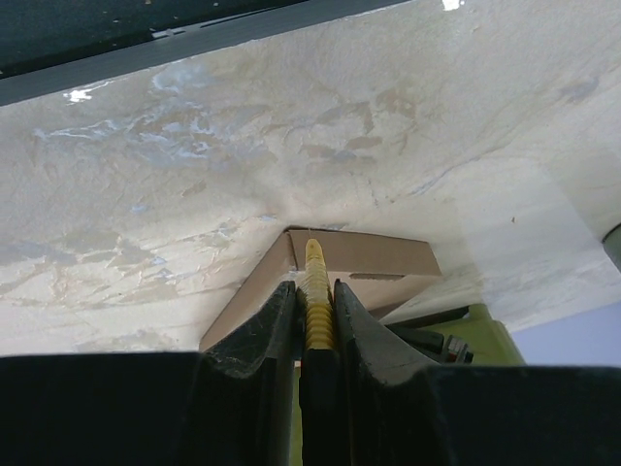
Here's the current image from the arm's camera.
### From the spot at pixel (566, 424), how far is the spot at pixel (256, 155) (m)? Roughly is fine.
The distance is about 0.17 meters.

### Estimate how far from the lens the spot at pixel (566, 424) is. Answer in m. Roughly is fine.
Close to 0.03 meters.

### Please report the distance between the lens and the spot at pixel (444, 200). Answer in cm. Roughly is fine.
Looks like 26 centimeters.

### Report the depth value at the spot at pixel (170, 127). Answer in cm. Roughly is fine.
I'd estimate 16 centimeters.

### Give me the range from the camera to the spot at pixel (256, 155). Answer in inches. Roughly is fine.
Approximately 7 inches.

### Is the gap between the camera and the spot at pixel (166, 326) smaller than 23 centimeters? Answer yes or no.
No

